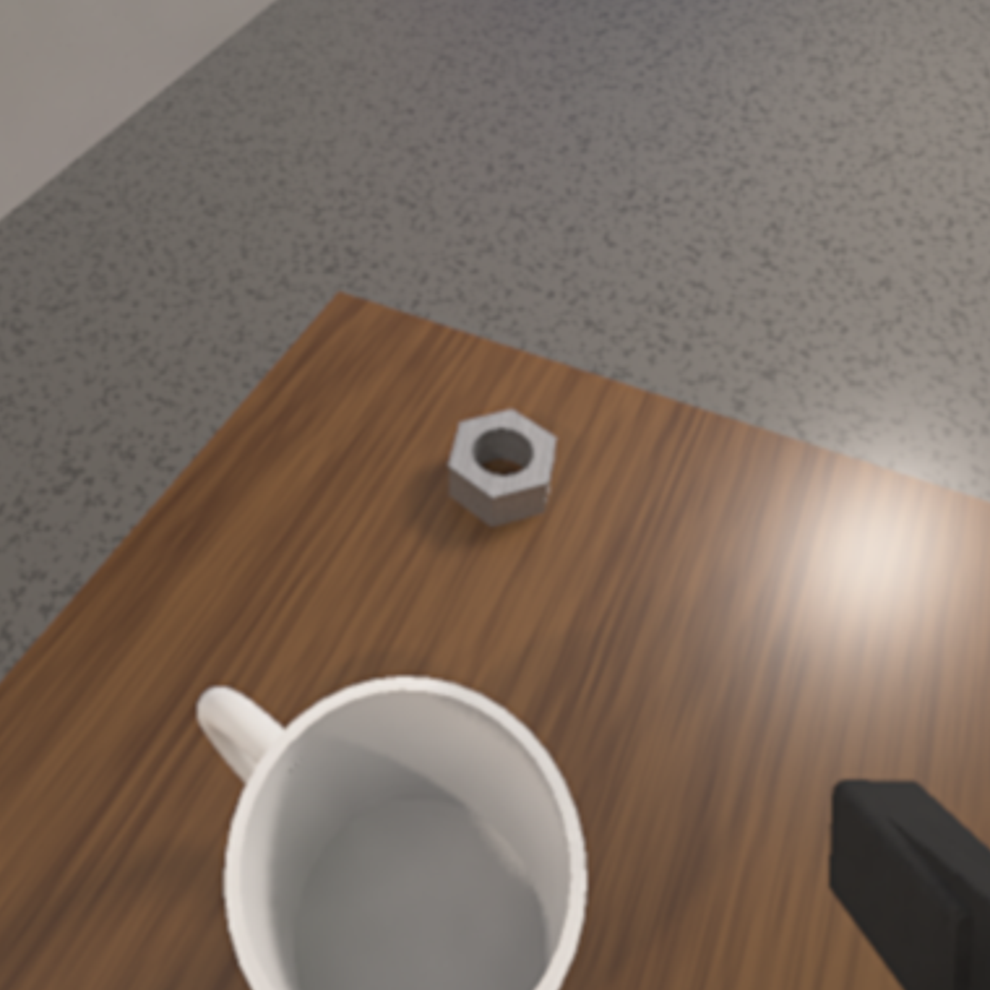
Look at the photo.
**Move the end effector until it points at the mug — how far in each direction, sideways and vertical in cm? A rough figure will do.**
0 cm left; 10 cm down.

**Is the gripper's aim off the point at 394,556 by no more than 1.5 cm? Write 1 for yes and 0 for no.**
0

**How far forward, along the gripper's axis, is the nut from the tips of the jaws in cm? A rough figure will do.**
25 cm.

